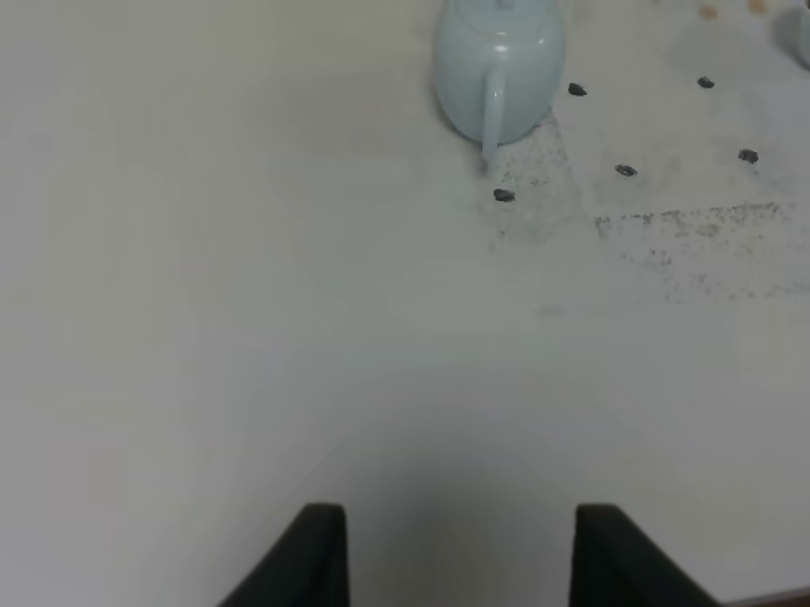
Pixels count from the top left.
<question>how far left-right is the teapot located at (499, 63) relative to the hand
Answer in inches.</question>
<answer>1.0 right</answer>
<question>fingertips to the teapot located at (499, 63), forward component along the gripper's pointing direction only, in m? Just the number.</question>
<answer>0.317</answer>
